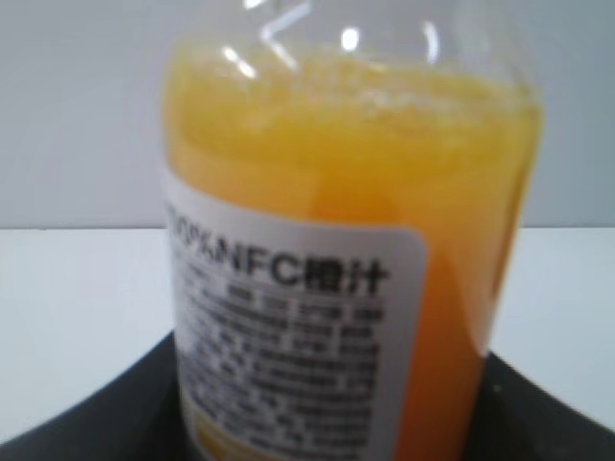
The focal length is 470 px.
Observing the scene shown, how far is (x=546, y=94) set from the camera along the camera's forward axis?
0.295 metres

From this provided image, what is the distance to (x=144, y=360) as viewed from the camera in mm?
90

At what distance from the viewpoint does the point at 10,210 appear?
0.261 m

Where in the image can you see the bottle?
[336,241]

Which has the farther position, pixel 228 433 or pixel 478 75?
pixel 478 75

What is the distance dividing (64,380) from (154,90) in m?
0.148

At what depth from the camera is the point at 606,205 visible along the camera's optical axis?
1.121 ft

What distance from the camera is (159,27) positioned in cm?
23.6

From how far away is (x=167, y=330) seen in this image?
0.644 ft

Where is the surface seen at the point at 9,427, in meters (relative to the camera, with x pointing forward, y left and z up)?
(0.149, 0.094, -0.067)

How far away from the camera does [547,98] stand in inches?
11.66

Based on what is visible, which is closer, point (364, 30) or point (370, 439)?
point (370, 439)

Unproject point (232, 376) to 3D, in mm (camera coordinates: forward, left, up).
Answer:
(61, 10, -21)

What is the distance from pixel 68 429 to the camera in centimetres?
6.8

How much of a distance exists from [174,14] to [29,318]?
0.154m

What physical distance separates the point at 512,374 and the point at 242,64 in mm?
198

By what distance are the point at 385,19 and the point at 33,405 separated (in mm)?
228
